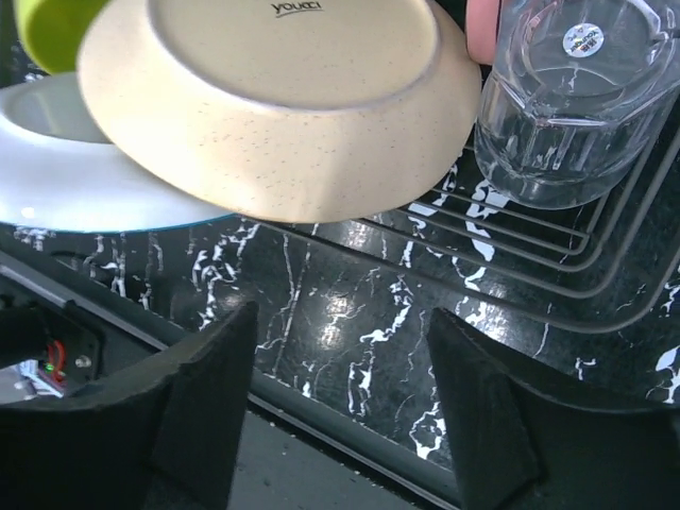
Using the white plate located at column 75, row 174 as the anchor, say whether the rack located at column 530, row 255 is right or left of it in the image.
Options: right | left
right
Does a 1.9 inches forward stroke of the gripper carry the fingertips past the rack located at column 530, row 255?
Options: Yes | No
No
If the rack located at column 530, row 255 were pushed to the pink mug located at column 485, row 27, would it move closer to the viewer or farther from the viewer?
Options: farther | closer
closer
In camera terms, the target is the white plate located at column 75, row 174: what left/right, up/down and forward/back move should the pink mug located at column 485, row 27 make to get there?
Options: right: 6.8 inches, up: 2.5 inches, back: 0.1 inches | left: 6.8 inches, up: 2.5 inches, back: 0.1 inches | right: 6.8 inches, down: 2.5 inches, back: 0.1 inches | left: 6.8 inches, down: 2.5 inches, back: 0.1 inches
left: 6.8 inches, down: 2.5 inches, back: 0.1 inches
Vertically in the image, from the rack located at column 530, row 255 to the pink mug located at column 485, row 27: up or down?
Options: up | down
up
